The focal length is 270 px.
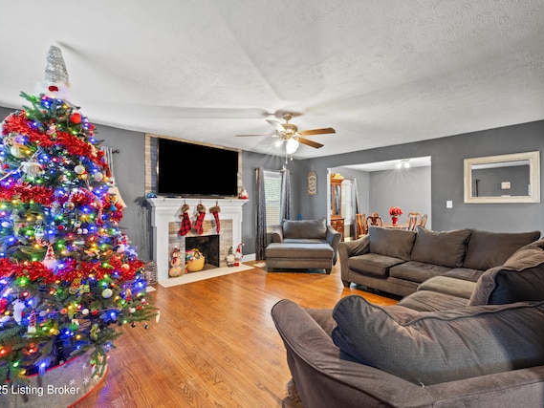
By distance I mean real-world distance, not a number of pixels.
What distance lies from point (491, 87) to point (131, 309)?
3.72m

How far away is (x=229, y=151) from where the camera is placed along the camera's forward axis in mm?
5278

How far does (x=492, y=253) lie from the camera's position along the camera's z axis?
2873 mm

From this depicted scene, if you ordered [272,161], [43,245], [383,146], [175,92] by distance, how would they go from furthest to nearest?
[272,161] > [383,146] > [175,92] > [43,245]

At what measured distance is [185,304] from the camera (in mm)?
3304

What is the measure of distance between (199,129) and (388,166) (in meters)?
5.91

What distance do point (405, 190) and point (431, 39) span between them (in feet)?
23.2

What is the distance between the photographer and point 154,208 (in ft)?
14.5

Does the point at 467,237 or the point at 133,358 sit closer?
the point at 133,358

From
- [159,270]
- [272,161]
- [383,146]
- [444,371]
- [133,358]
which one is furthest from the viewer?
[272,161]

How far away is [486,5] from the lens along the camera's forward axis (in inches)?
59.9

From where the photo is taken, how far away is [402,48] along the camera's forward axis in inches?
76.9

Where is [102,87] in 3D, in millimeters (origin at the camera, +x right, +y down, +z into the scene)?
(-1628, -1126, 2665)

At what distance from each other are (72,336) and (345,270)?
10.1 ft

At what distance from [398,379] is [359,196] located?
848 cm

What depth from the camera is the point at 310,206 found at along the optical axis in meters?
6.65

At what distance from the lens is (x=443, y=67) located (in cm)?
222

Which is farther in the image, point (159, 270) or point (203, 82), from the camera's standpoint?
point (159, 270)

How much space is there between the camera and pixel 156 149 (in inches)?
178

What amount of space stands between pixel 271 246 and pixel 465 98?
135 inches

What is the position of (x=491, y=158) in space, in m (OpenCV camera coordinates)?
(3.28, -0.69, 3.96)

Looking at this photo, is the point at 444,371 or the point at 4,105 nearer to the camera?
the point at 444,371

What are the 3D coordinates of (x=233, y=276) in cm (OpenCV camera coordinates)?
(-63, 120, 453)
